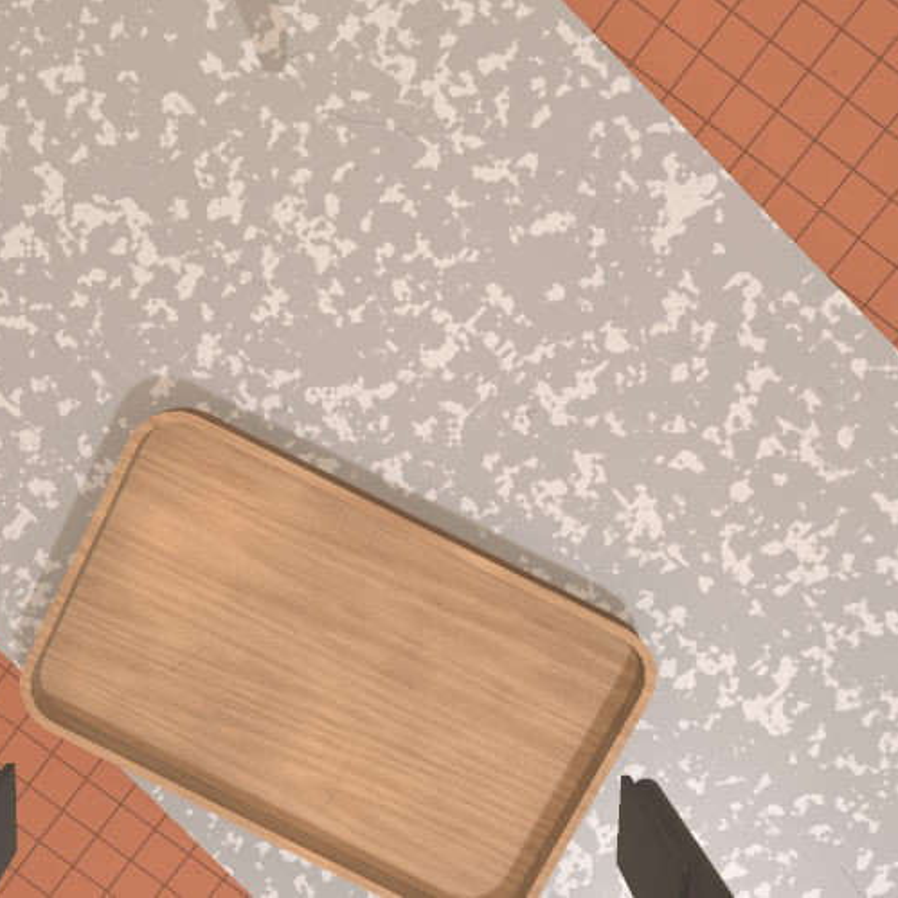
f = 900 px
For pointing at the surface at x=42, y=400, the required shift in the wrist image is up.
Centering the tool tip on the surface at x=42, y=400 calls for a sideways translation of 9 cm to the left.
The gap between the jaw tips and the tray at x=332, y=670 is about 16 cm.
The gap between the jaw tips and the surface at x=450, y=555 is about 15 cm.
The along-axis distance from the fingertips to the surface at x=42, y=400 works out to 16 cm.
